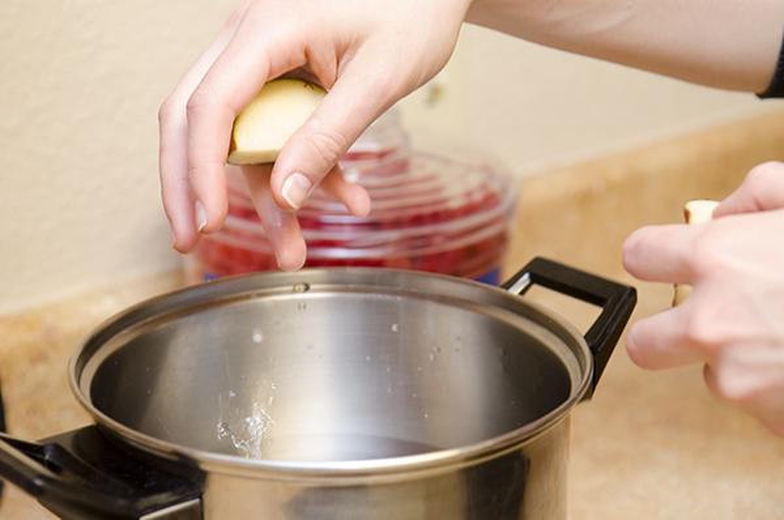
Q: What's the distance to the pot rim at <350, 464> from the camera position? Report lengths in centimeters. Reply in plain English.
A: The depth of the pot rim at <350, 464> is 73.9 cm.
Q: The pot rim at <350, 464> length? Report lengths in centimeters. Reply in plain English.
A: End to end, the pot rim at <350, 464> spans about 20.3 cm.
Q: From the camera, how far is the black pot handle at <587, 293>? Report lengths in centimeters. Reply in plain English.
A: Relative to the camera, the black pot handle at <587, 293> sits at a depth of 94.0 cm.
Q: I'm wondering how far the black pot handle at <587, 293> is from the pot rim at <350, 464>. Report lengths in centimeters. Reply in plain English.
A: The distance separating the pot rim at <350, 464> and the black pot handle at <587, 293> is roughly 24.0 cm.
